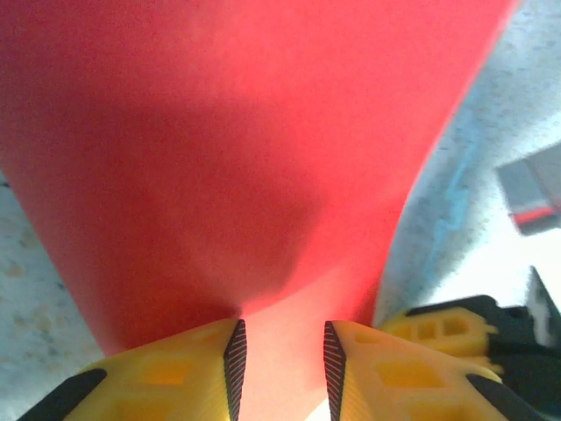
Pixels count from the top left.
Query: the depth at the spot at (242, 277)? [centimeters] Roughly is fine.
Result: 9
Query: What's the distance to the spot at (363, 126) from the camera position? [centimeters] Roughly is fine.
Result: 10
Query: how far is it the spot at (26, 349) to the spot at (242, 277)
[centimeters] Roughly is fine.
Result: 5
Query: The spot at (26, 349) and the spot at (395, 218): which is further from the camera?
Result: spot at (395, 218)
